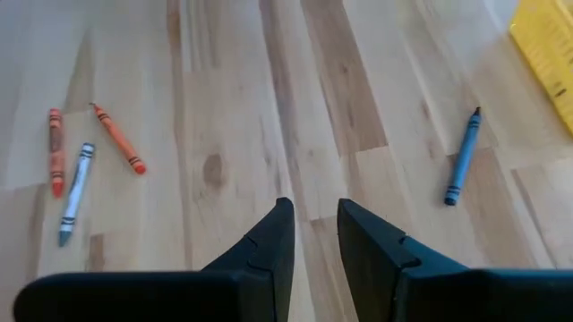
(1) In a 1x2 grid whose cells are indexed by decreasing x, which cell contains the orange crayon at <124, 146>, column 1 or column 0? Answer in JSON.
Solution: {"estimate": "column 1"}
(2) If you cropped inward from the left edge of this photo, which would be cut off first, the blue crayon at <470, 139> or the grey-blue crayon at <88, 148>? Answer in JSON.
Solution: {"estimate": "the grey-blue crayon"}
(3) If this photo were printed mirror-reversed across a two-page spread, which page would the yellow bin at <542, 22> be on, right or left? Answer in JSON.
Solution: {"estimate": "left"}
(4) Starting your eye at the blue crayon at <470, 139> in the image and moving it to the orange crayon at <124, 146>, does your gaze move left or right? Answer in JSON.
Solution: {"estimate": "left"}
